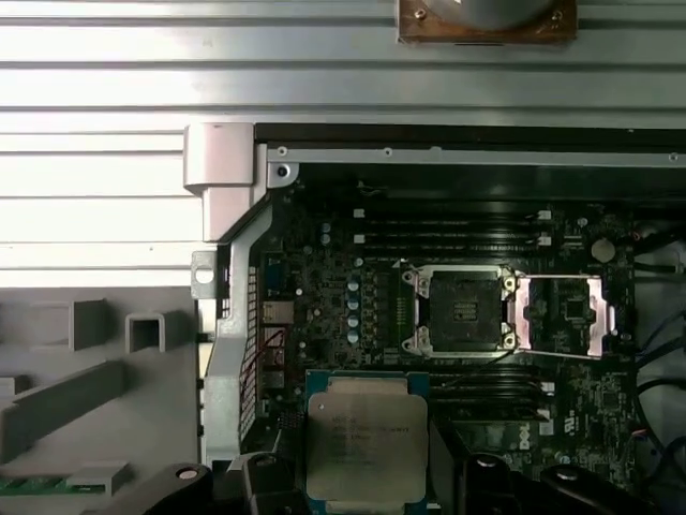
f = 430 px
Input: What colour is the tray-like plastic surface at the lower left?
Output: Grey.
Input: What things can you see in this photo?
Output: I can see a computer motherboard in an open case, a CPU between black gripper fingers, an open CPU socket, memory slots, cables, a grey plastic fixture and a ridged metal surface.
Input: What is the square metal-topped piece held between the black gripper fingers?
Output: It is a computer processor, or CPU.
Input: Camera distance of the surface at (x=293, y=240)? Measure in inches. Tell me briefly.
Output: Roughly 13.7 inches.
